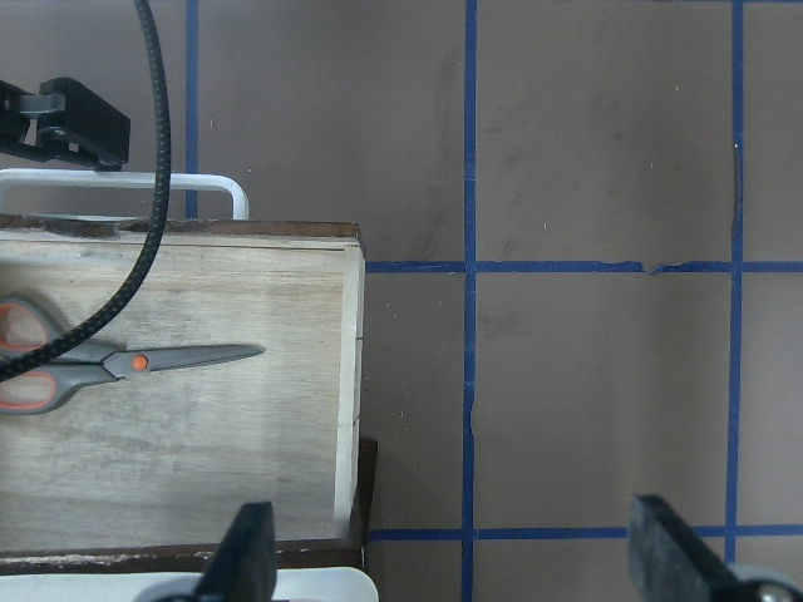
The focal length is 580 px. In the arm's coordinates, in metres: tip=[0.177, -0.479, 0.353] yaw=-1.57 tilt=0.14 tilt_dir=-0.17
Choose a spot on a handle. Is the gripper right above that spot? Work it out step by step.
Handle: pixel (15, 176)
Spot straight below the gripper: (412, 383)
Error right in the picture: about -0.249 m
Error up in the picture: about 0.151 m
Picture right, in the arm's axes = (cos(yaw), sin(yaw)) = (cos(-1.57), sin(-1.57)) = (0.001, -1.000)
Picture up, in the arm's axes = (-sin(yaw), cos(yaw)) = (1.000, 0.001)
Move = error right * picture right + error up * picture up = -0.249 * (0.001, -1.000) + 0.151 * (1.000, 0.001) = (0.151, 0.249) m
Target = tip + move = (0.177, -0.479) + (0.151, 0.249) = (0.328, -0.230) m
Length of the move = sqrt(0.151^2 + 0.249^2) = 0.291 m
Lined up (within 0.02 m)? 0.291 >= 0.02, so no
